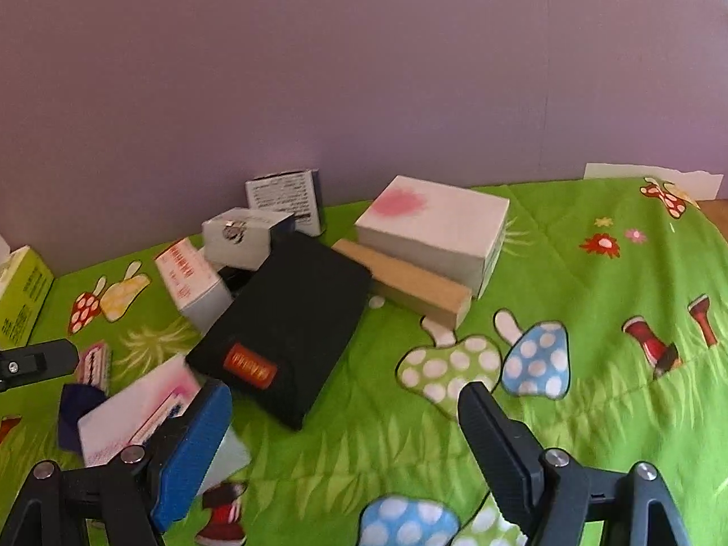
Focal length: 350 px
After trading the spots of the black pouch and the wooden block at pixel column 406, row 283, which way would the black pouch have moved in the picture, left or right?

right

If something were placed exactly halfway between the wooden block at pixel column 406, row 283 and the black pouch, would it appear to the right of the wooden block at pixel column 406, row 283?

no

